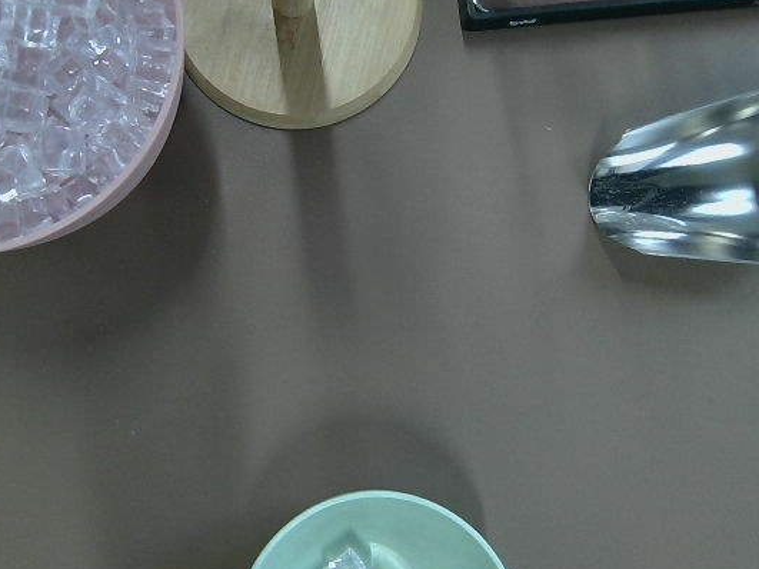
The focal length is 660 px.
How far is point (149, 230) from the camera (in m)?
0.38
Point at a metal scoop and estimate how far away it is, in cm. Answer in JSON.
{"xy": [681, 176], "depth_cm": 36.0}
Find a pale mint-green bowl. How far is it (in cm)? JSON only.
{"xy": [416, 541], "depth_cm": 35.5}
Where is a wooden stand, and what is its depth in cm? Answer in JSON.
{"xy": [302, 27], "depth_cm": 38.4}
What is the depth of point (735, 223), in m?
0.36
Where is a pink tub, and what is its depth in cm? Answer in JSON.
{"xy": [152, 155], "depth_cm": 31.2}
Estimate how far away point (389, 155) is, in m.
0.39
